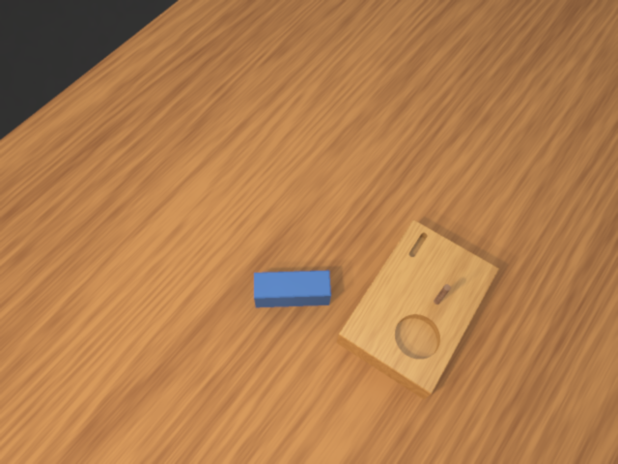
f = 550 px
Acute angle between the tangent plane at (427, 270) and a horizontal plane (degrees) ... 0
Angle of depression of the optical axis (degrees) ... 64
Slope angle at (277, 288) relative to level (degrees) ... 0
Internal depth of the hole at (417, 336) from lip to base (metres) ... 0.009
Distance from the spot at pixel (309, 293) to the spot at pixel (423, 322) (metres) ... 0.081
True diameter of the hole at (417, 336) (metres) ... 0.030
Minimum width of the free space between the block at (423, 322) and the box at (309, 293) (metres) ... 0.018
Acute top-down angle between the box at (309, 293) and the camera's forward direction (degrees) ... 84
